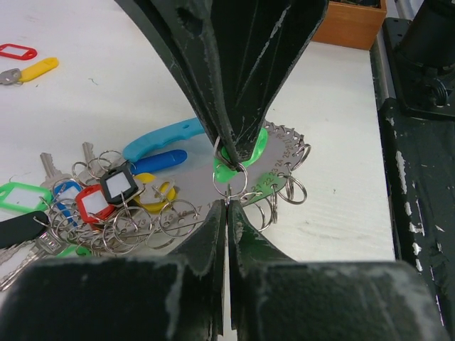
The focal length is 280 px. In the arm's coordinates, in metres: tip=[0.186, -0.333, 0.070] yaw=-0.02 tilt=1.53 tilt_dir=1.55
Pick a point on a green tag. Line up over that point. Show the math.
Green tag: pixel (223, 174)
Where the gripper would land: (227, 205)
Gap right in the picture ≈ -0.001 m
Gap up in the picture ≈ 0.012 m
Picture right, in the arm's axes = (cos(yaw), sin(yaw)) = (cos(-0.02), sin(-0.02)) = (1.000, -0.020)
Picture up, in the arm's axes = (-sin(yaw), cos(yaw)) = (0.020, 1.000)
Move = gap right × picture right + gap up × picture up = -0.001 × (1.000, -0.020) + 0.012 × (0.020, 1.000) = (-0.001, 0.012) m
New position = tip + move = (0.186, -0.333) + (-0.001, 0.012) = (0.185, -0.321) m
Length of the move = √((-0.001)² + 0.012²) = 0.012 m
Lined up to begin with (within 0.02 m)? 0.012 < 0.02, so yes
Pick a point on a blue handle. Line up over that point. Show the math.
Blue handle: pixel (185, 129)
Where the gripper would land: (227, 205)
Gap right in the picture ≈ -0.037 m
Gap up in the picture ≈ 0.100 m
Picture right, in the arm's axes = (cos(yaw), sin(yaw)) = (cos(-0.02), sin(-0.02)) = (1.000, -0.020)
Picture up, in the arm's axes = (-sin(yaw), cos(yaw)) = (0.020, 1.000)
Move = gap right × picture right + gap up × picture up = -0.037 × (1.000, -0.020) + 0.100 × (0.020, 1.000) = (-0.035, 0.101) m
New position = tip + move = (0.186, -0.333) + (-0.035, 0.101) = (0.151, -0.232) m
Length of the move = √((-0.035)² + 0.101²) = 0.107 m
Lined up to begin with (within 0.02 m)? 0.107 ≥ 0.02, so no
